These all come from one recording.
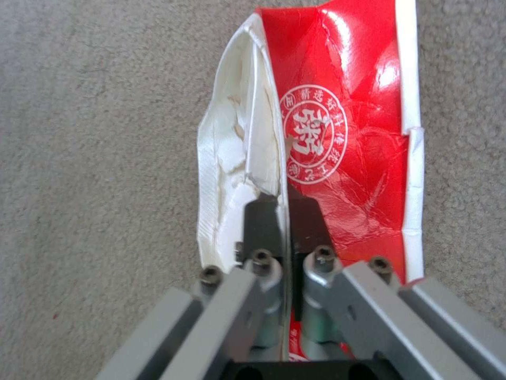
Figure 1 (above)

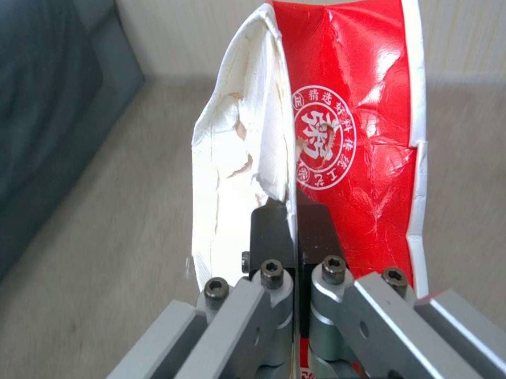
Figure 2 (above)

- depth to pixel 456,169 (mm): 495
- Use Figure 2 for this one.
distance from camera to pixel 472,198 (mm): 458
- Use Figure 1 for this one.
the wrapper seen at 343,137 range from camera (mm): 136
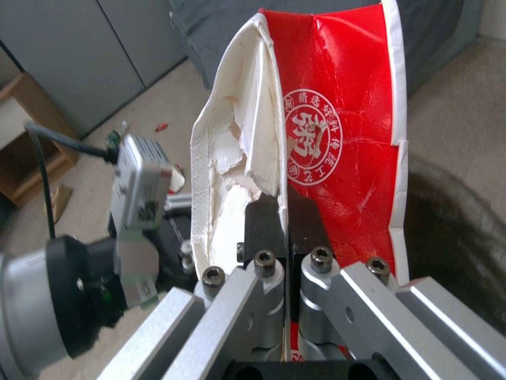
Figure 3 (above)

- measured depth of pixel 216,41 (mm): 850
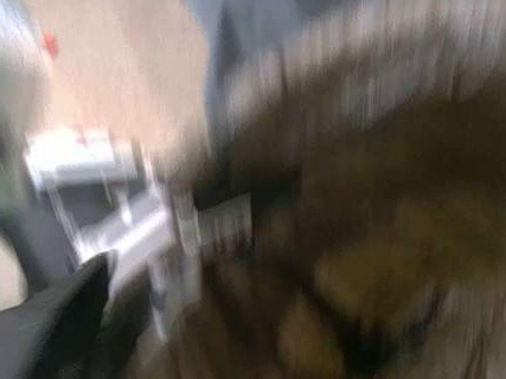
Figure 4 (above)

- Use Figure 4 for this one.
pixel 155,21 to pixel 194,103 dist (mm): 292
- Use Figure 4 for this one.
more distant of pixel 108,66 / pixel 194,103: pixel 108,66
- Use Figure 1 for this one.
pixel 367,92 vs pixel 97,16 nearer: pixel 367,92
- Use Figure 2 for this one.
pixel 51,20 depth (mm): 641
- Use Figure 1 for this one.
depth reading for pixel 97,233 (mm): 172
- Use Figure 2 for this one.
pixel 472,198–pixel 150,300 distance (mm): 584
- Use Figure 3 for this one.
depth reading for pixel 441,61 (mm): 825
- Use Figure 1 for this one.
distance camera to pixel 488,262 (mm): 113
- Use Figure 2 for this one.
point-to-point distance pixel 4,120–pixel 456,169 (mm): 872
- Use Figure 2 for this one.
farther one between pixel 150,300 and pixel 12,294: pixel 12,294
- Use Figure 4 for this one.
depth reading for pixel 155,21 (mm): 1296
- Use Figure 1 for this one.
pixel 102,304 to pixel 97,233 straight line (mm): 35
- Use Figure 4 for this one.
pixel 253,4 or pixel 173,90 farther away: pixel 173,90
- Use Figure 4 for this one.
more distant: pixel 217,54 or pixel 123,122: pixel 123,122
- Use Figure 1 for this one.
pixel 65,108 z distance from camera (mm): 189
